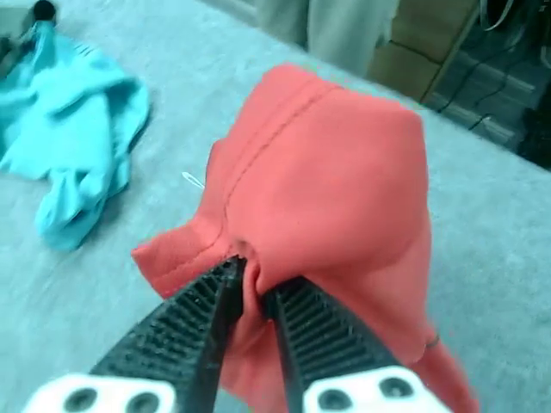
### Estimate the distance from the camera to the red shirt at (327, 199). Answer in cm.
From the lens, the red shirt at (327, 199) is about 13.3 centimetres away.

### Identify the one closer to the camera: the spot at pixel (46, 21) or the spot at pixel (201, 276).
Between the spot at pixel (46, 21) and the spot at pixel (201, 276), the one closer to the camera is the spot at pixel (201, 276).

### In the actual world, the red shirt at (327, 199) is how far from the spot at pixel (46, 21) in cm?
The Euclidean distance from the red shirt at (327, 199) to the spot at pixel (46, 21) measures 32.6 centimetres.

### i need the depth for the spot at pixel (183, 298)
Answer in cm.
From the viewpoint of this photo, the spot at pixel (183, 298) is 10.6 centimetres away.

